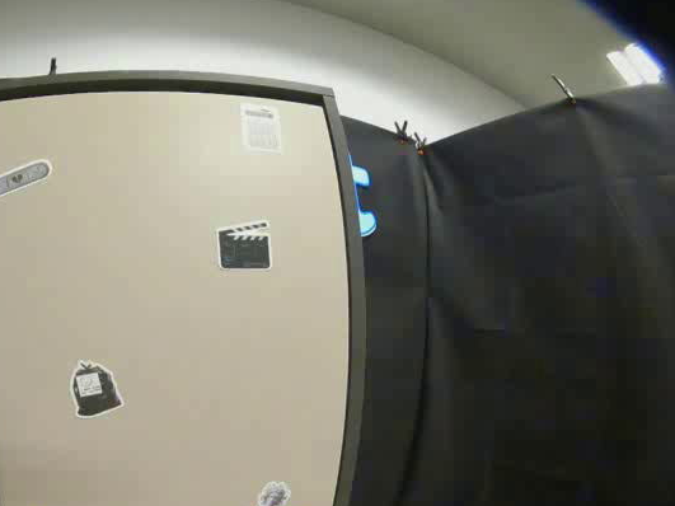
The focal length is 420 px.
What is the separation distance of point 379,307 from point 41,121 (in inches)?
35.23

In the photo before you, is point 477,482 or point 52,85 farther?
point 477,482

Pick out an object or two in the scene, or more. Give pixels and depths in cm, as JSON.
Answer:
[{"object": "tall shoe cabinet", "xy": [150, 380], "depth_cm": 29.2}]

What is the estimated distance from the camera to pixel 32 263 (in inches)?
10.67

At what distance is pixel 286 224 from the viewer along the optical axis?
37.9 centimetres

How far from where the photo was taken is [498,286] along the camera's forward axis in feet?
3.443

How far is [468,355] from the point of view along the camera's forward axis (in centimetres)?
105.4

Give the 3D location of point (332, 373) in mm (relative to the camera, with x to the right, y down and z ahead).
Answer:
(-1, 121, 363)

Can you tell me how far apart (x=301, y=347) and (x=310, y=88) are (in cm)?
31.7

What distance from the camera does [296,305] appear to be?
0.363 meters

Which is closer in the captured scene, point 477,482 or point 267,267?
point 267,267

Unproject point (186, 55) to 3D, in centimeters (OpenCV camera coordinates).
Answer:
(-34.2, -67.0, 102.7)

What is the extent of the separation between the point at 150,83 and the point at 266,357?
33.3 centimetres

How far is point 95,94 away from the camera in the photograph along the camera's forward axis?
0.340 m

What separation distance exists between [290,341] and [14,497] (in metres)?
0.296

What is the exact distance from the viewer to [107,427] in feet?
0.873

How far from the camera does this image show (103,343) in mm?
282
